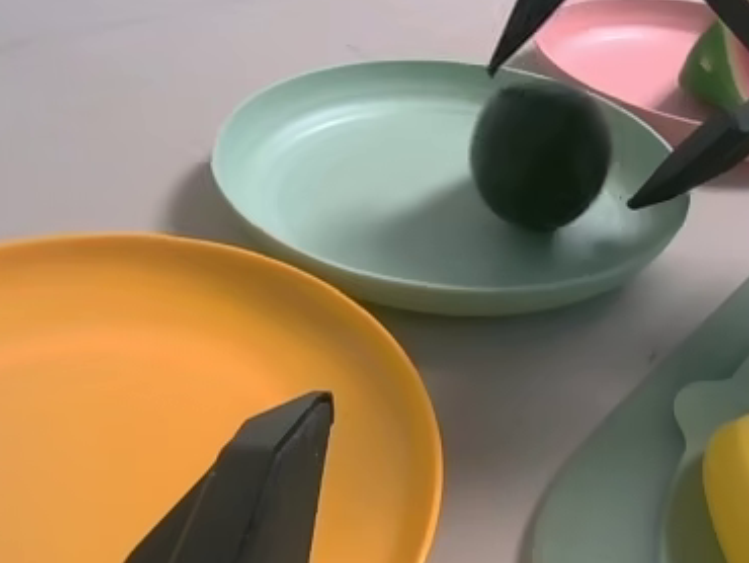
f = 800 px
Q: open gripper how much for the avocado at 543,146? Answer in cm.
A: 5.4cm.
